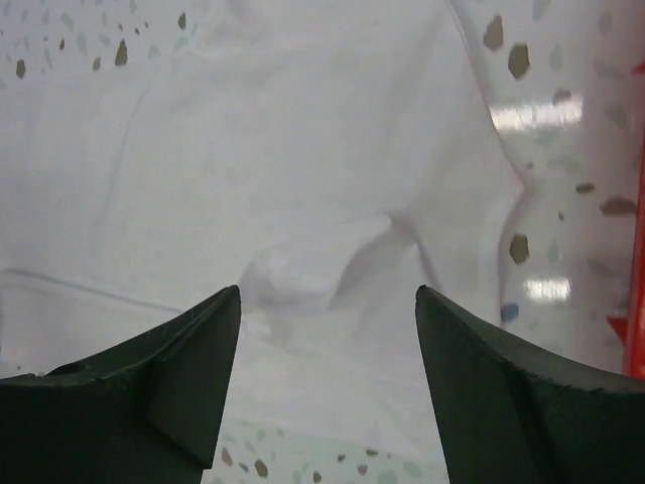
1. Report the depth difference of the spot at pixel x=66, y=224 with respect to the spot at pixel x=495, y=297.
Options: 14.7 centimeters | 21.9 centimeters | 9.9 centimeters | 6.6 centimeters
14.7 centimeters
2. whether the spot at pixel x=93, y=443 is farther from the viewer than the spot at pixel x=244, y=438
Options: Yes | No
No
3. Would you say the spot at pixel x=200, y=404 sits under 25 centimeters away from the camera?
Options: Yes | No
Yes
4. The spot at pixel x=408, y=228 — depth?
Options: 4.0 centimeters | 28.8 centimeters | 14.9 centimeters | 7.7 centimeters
28.8 centimeters
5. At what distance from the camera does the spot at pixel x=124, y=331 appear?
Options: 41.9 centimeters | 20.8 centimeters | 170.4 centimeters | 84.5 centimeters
41.9 centimeters
